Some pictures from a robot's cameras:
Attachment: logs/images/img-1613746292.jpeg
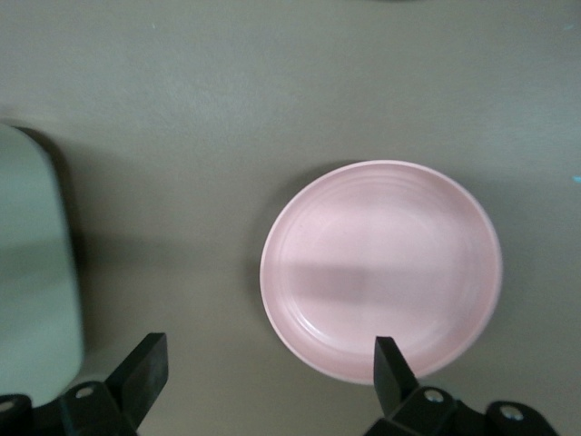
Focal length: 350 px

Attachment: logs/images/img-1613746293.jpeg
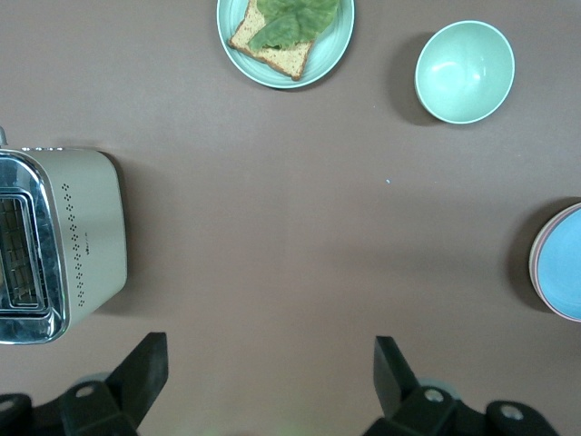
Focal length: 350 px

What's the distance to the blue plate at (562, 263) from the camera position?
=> 558 millimeters
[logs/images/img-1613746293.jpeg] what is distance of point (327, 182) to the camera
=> 574 millimeters
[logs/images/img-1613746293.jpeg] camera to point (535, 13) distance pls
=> 511 millimeters
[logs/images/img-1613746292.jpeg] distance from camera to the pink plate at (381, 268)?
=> 317 millimeters
